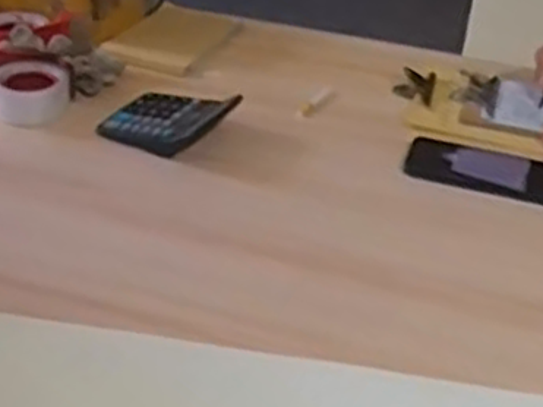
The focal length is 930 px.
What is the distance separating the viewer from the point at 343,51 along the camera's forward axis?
1300 mm

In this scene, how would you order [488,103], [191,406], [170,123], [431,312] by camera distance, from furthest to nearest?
[488,103] > [170,123] > [431,312] > [191,406]

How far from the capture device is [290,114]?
113.0 centimetres

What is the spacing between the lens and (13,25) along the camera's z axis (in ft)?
3.832

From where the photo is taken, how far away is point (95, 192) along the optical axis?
0.959m

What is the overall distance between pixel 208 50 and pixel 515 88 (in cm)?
41.3

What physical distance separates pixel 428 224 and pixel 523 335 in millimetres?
175

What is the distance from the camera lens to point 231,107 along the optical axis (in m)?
1.092

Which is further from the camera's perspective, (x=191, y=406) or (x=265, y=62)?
(x=265, y=62)

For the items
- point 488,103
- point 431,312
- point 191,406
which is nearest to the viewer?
point 191,406

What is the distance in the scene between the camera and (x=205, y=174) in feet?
3.307

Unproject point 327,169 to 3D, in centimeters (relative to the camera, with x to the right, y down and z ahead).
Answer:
(6.0, -3.9, 103.8)

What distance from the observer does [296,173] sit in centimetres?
103.1

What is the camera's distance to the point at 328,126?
1121 mm

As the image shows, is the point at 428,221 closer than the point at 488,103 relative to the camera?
Yes

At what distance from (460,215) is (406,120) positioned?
0.196m

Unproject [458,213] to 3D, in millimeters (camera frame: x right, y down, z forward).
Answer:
(194, 9, 997)

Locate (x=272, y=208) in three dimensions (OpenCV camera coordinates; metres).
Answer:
(0.001, 0.005, 0.968)

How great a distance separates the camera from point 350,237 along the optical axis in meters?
0.934

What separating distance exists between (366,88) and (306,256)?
0.390 meters

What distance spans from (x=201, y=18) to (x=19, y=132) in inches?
16.07

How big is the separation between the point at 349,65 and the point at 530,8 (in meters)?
1.565

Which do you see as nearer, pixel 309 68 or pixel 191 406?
pixel 191 406
